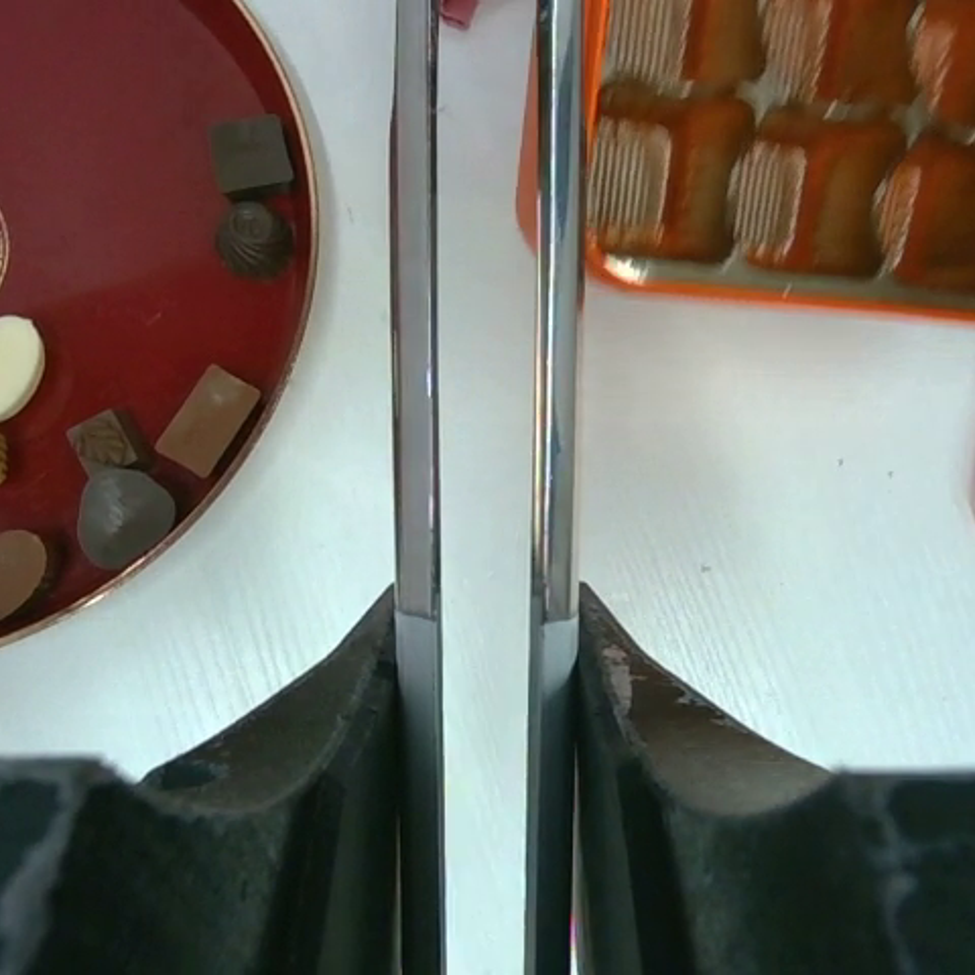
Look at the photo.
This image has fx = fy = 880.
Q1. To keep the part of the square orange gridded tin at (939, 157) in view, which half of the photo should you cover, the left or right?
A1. left

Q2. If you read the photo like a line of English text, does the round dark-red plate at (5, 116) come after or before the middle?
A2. before

